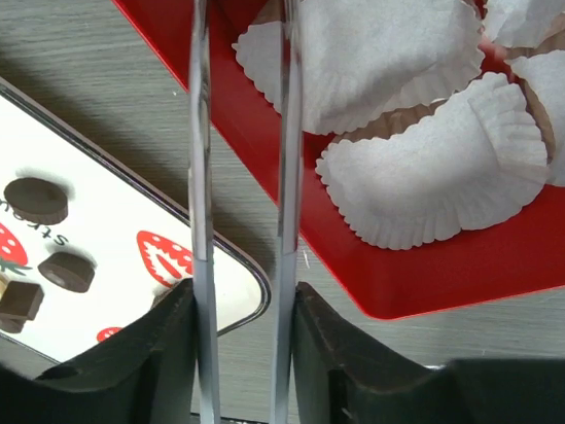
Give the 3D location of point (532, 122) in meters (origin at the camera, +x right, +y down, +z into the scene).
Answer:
(0.094, -0.033, 0.175)

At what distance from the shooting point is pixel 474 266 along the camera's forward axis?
0.635 feet

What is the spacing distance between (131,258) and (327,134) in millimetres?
162

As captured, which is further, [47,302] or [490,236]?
[47,302]

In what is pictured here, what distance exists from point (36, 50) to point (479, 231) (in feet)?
0.714

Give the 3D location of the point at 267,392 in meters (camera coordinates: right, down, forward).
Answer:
(-0.015, 0.170, 0.411)

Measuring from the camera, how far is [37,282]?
12.97 inches

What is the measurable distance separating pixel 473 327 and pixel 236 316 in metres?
0.158

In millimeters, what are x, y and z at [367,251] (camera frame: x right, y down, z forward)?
(42, 20, 225)

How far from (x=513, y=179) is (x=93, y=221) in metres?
0.230

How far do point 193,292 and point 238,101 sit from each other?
0.231 ft

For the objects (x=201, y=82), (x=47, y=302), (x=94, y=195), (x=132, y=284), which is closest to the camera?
(x=201, y=82)

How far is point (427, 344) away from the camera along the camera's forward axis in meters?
0.321

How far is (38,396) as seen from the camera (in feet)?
0.134

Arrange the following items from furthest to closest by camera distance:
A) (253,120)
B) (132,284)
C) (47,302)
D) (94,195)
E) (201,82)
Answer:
(47,302)
(132,284)
(94,195)
(253,120)
(201,82)

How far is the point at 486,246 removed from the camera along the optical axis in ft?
0.650

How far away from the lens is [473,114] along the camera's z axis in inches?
7.57

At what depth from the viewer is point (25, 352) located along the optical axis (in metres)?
0.429

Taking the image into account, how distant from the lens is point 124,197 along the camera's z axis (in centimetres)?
25.1

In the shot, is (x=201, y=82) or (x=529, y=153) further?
(x=529, y=153)

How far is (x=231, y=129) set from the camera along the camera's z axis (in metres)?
0.144

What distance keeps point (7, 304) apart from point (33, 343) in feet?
0.261
